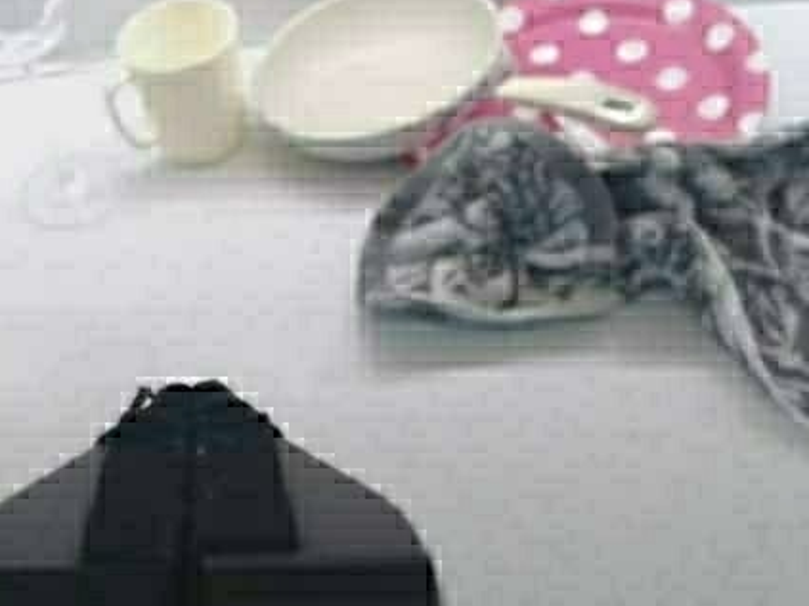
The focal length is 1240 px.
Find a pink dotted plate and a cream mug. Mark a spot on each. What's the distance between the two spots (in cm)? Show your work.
Pink dotted plate: at (666, 43), depth ≈ 73.7 cm
Cream mug: at (178, 46), depth ≈ 74.8 cm
Offset across the image ≈ 29.1 cm
Depth offset = 74.8 - 73.7 = 1.1 cm
Straight-line distance = sqrt(offset across the image^2 + depth offset^2) = sqrt(29.1^2 + 1.1^2) = 29.1 cm
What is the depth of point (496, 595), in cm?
55.5
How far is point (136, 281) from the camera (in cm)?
72.8
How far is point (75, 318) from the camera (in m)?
0.72
